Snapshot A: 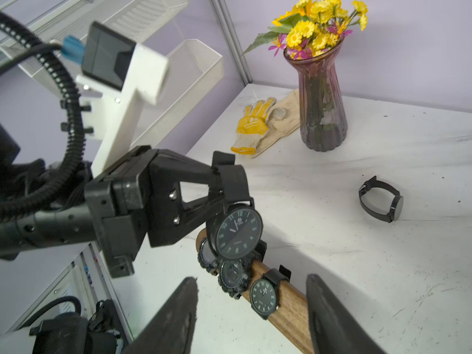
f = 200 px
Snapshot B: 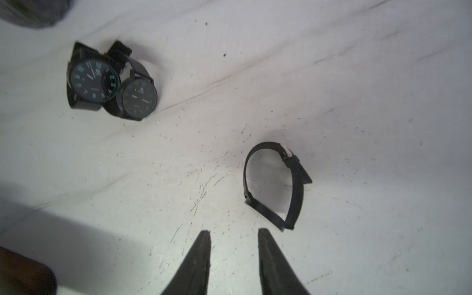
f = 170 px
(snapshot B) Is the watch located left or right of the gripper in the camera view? Left
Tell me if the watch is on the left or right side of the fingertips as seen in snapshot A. Right
